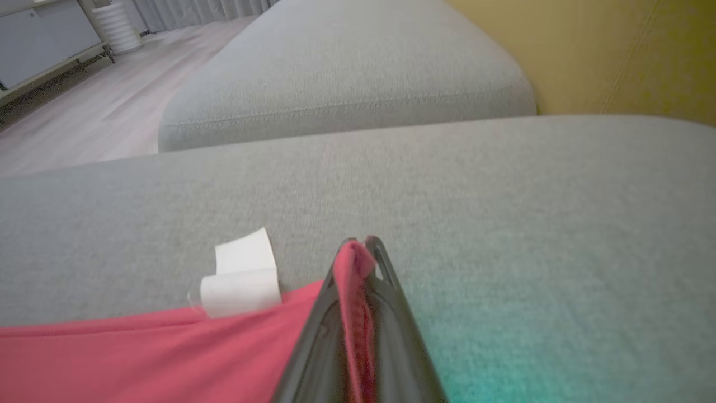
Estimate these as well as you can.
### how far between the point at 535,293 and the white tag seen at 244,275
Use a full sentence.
The vector from the point at 535,293 to the white tag seen at 244,275 has a length of 111 mm.

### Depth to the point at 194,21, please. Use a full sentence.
Looking through the camera, the point at 194,21 is about 2814 mm away.

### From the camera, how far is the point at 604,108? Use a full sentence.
The camera sees the point at 604,108 at a depth of 306 mm.

